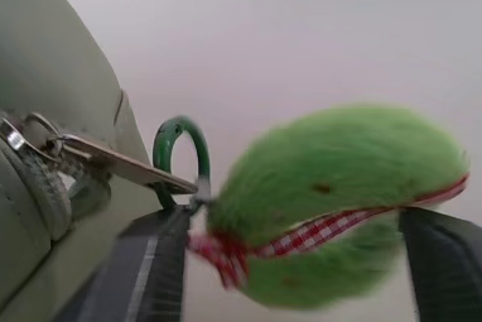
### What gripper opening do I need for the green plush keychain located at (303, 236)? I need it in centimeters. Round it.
The width of the green plush keychain located at (303, 236) is 5 centimeters.

